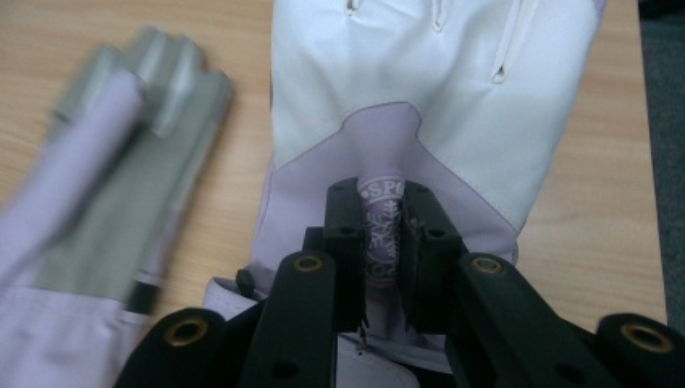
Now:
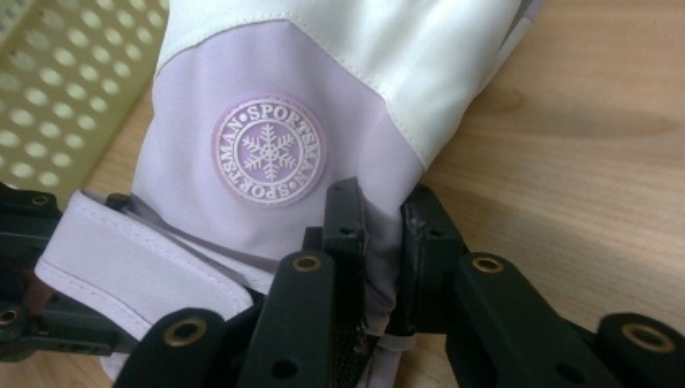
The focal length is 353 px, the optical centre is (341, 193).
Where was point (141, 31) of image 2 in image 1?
out of view
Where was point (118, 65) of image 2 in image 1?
out of view
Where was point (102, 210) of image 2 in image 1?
moved
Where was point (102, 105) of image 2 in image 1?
out of view
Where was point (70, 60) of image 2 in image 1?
out of view
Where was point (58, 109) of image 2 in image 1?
out of view
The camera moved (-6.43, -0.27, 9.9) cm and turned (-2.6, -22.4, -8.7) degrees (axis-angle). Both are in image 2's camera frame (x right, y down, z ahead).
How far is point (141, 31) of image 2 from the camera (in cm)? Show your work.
Match in image 1: out of view, so can't triangulate
Depth by eye ~ 24.9 cm
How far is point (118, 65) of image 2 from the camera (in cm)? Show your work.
Match in image 1: out of view, so can't triangulate
Depth by eye ~ 24.5 cm
